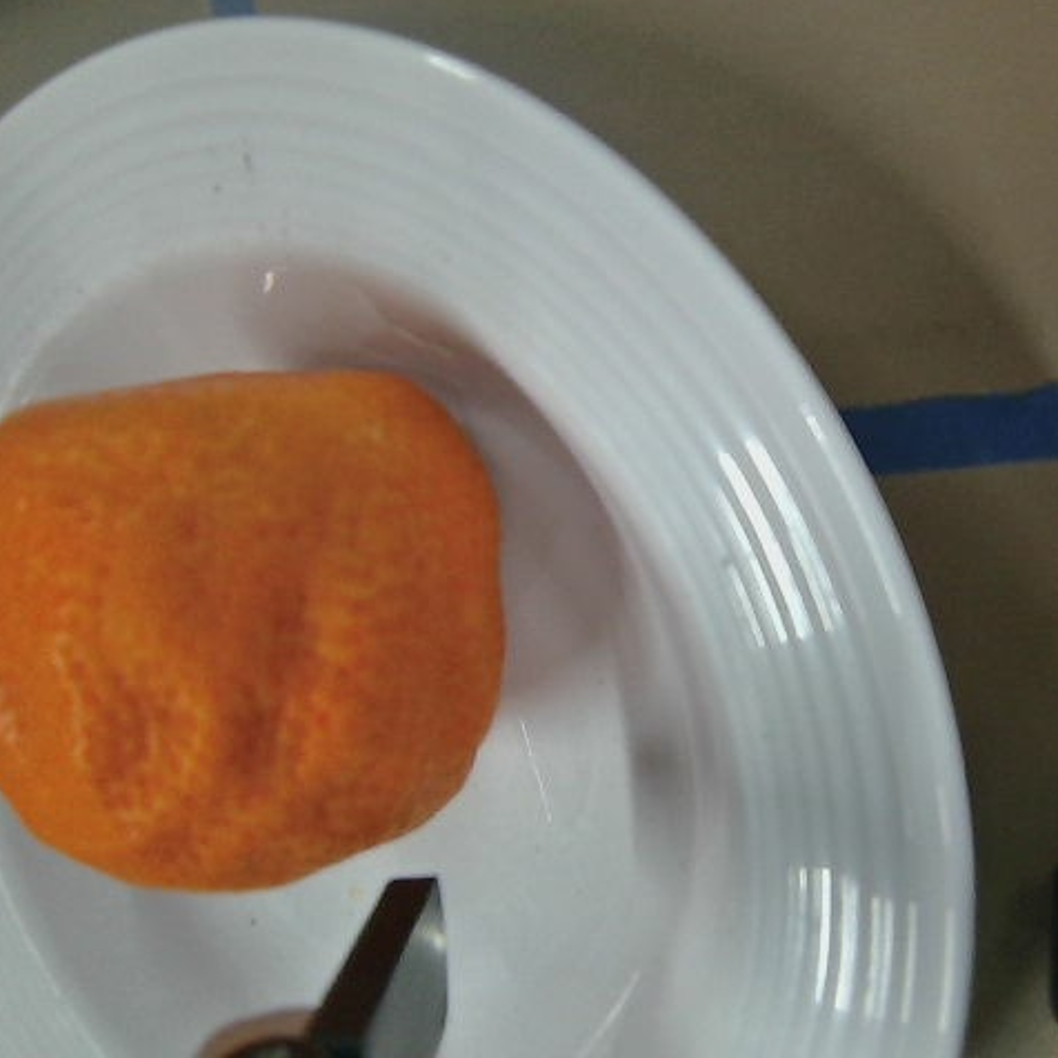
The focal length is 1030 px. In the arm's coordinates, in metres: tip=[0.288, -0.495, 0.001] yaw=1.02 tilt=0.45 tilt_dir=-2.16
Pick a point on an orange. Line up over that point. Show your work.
Orange: pixel (227, 590)
Where the gripper would land: (740, 896)
Error right in the image: about -0.038 m
Error up in the image: about 0.055 m
Image right, in the arm's axes = (cos(yaw), sin(yaw)) = (cos(1.02), sin(1.02)) = (0.523, 0.852)
Image up, in the arm's axes = (-sin(yaw), cos(yaw)) = (-0.852, 0.523)
Move = error right * image right + error up * image up = -0.038 * (0.523, 0.852) + 0.055 * (-0.852, 0.523) = (-0.067, -0.004) m
Target = tip + move = (0.288, -0.495) + (-0.067, -0.004) = (0.221, -0.499) m
Distance to move = sqrt((-0.067)^2 + (-0.004)^2) = 0.067 m
Lined up before moving (within 0.02 m)? 0.067 >= 0.02, so no
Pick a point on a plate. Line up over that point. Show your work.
Plate: pixel (701, 847)
Where the gripper would land: (740, 896)
Error right in the image: about -0.003 m
Error up in the image: about 0.010 m
Image right, in the arm's axes = (cos(yaw), sin(yaw)) = (cos(1.02), sin(1.02)) = (0.523, 0.852)
Image up, in the arm's axes = (-sin(yaw), cos(yaw)) = (-0.852, 0.523)
Move = error right * image right + error up * image up = -0.003 * (0.523, 0.852) + 0.010 * (-0.852, 0.523) = (-0.010, 0.003) m
Target = tip + move = (0.288, -0.495) + (-0.010, 0.003) = (0.278, -0.492) m
Distance to move = sqrt((-0.010)^2 + 0.003^2) = 0.010 m
Lined up before moving (within 0.02 m)? 0.010 < 0.02, so yes
